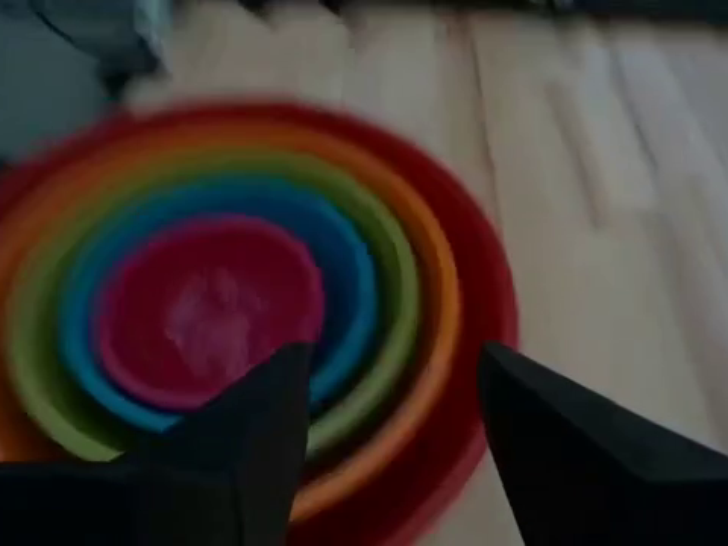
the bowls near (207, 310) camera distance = 26.0 centimetres.
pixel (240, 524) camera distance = 6.0 centimetres.
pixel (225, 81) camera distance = 45.1 centimetres.
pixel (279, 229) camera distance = 27.7 centimetres.
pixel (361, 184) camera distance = 27.0 centimetres.
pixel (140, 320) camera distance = 24.4 centimetres.
